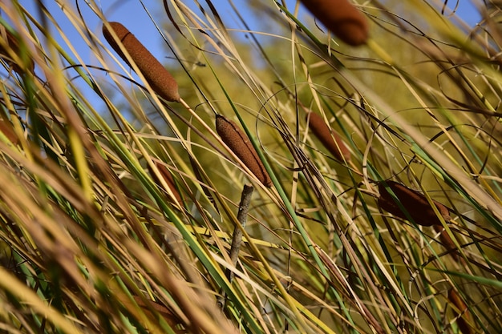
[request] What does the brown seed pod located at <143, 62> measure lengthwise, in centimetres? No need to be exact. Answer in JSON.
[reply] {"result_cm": 13}
